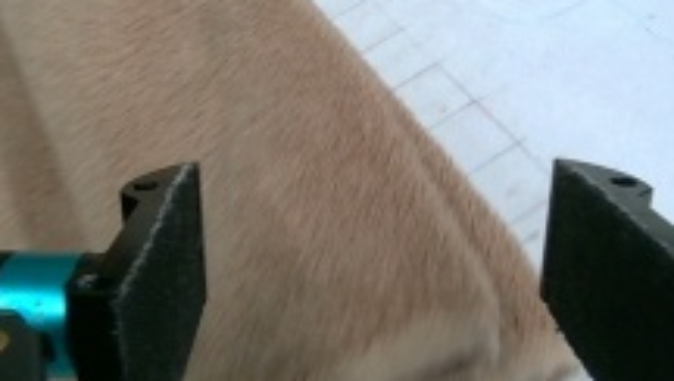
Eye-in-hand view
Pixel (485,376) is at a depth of 13 centimeters.
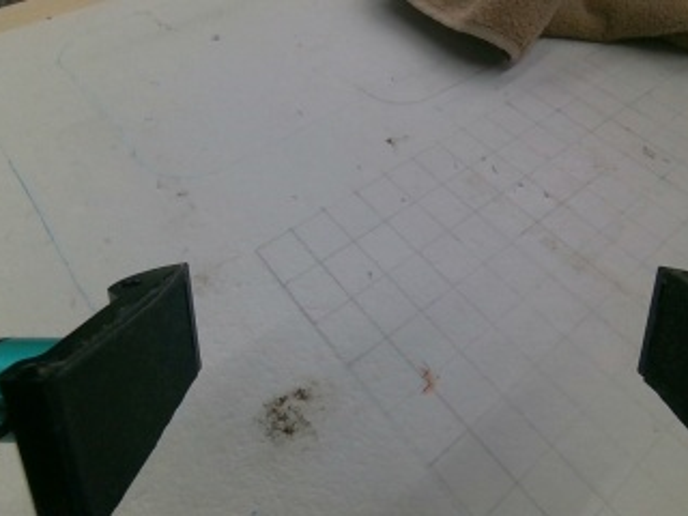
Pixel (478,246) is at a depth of 22 centimeters.
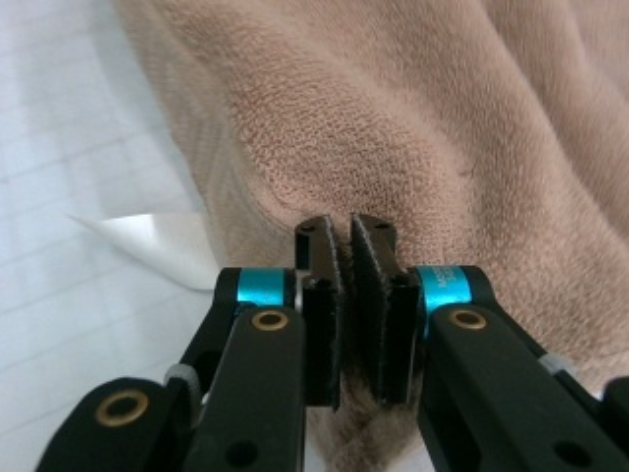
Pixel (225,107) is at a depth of 14 centimeters.
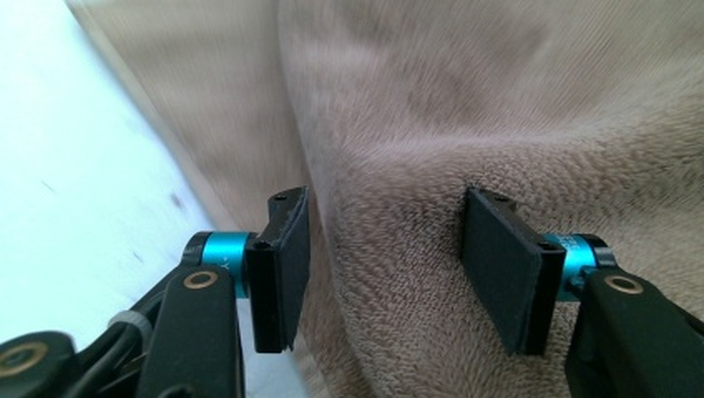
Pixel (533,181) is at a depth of 11 centimeters.
